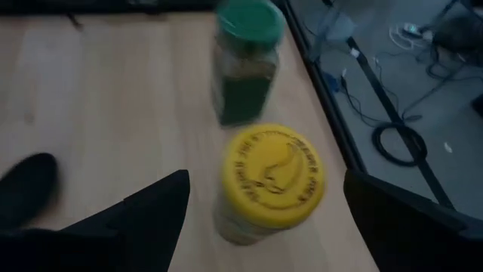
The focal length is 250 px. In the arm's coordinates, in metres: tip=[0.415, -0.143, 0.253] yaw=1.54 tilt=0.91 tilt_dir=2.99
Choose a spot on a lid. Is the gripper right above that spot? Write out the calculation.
Lid: pixel (274, 183)
Going straight down, the gripper lands at: (267, 179)
Offset right in the picture ≈ 0.003 m
Offset up in the picture ≈ -0.002 m
Picture right, in the arm's axes = (cos(yaw), sin(yaw)) = (cos(1.54), sin(1.54)) = (0.031, 1.000)
Picture up, in the arm's axes = (-sin(yaw), cos(yaw)) = (-1.000, 0.031)
Move = offset right × picture right + offset up × picture up = 0.003 × (0.031, 1.000) + (-0.002) × (-1.000, 0.031) = (0.002, 0.003) m
Goal = tip + move = (0.415, -0.143) + (0.002, 0.003) = (0.417, -0.140) m
Length of the move = √(0.002² + 0.003²) = 0.004 m
Lined up (within 0.02 m)? 0.004 < 0.02, so yes
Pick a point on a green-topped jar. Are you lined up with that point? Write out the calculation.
Green-topped jar: pixel (249, 18)
Going straight down, the gripper lands at: (267, 179)
Offset right in the picture ≈ -0.008 m
Offset up in the picture ≈ 0.110 m
Picture right, in the arm's axes = (cos(yaw), sin(yaw)) = (cos(1.54), sin(1.54)) = (0.031, 1.000)
Picture up, in the arm's axes = (-sin(yaw), cos(yaw)) = (-1.000, 0.031)
Move = offset right × picture right + offset up × picture up = -0.008 × (0.031, 1.000) + 0.110 × (-1.000, 0.031) = (-0.110, -0.005) m
Goal = tip + move = (0.415, -0.143) + (-0.110, -0.005) = (0.305, -0.148) m
Length of the move = √((-0.110)² + (-0.005)²) = 0.110 m
Lined up (within 0.02 m)? 0.110 ≥ 0.02, so no
